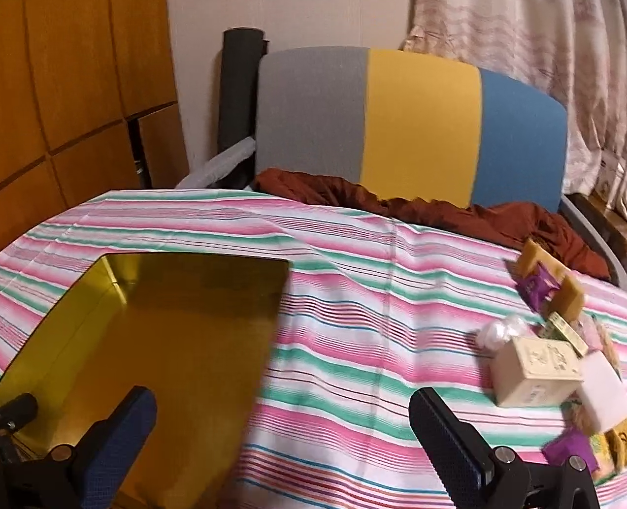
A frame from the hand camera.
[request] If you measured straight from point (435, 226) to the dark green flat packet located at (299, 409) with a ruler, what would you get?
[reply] Dark green flat packet not visible.
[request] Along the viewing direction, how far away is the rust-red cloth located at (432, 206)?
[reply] 49.7 cm.
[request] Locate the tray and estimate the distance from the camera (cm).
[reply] (166, 359), 26.6 cm
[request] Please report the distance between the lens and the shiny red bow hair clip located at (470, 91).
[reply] Not found.
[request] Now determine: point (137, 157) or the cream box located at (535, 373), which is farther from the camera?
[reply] Point (137, 157).
